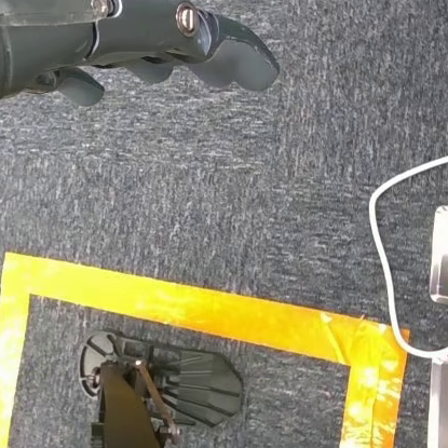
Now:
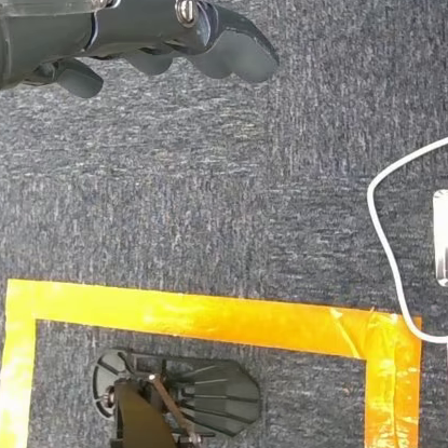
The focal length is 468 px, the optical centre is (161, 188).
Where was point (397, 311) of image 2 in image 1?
[387, 322]
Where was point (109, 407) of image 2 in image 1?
[94, 387]
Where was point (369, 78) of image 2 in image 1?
[384, 85]
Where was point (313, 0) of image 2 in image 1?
[336, 0]
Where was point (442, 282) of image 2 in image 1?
[434, 297]
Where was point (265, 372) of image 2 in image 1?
[249, 368]
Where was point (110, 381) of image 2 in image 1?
[97, 362]
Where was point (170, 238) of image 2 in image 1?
[168, 227]
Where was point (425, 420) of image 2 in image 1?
[402, 430]
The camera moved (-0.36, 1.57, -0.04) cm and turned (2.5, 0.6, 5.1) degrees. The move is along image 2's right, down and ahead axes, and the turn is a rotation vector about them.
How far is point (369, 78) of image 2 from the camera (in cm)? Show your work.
Same point in image 1: (384, 85)
Lens distortion: small
With the camera's turn undone = (384, 85) rotated by (-2.5, -0.6, -5.1) degrees = (367, 88)
Parallax in y = 88 − 78 = 10 px
Pixels from centre = 88 − 188 = -100 px
Depth = (focal length × move down − pixels from centre × move ahead) / parallax = (468 × 1.57 − (-100) × (-0.04)) / 10 = (734.76 − 4) / 10 = 730.76 / 10 = 73.1 cm
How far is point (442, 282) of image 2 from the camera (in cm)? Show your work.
Same point in image 1: (434, 297)
Lens distortion: small
With the camera's turn undone = (434, 297) rotated by (-2.5, -0.6, -5.1) degrees = (440, 293)
Parallax in y = 293 − 282 = 11 px
Pixels from centre = 293 − 188 = 105 px
Depth = (focal length × move down − pixels from centre × move ahead) / parallax = (468 × 1.57 − 105 × (-0.04)) / 11 = (734.76 − (-4.2)) / 11 = 738.96 / 11 = 67.2 cm
